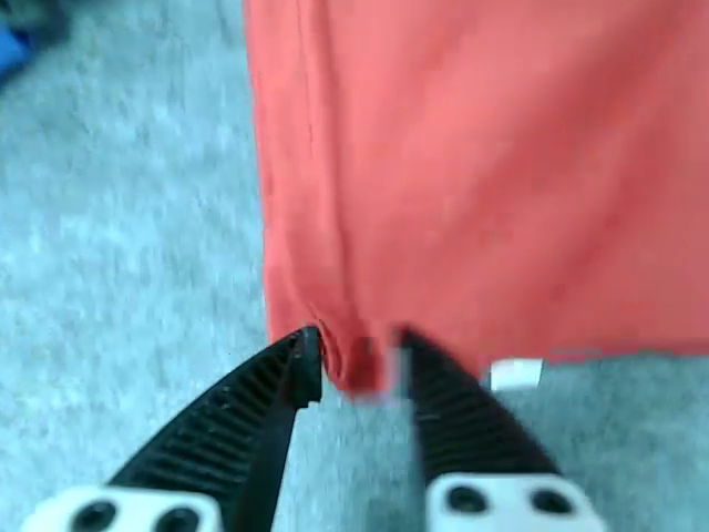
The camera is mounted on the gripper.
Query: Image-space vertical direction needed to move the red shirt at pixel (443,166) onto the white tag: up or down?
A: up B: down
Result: B
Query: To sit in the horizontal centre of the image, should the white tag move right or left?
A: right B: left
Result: B
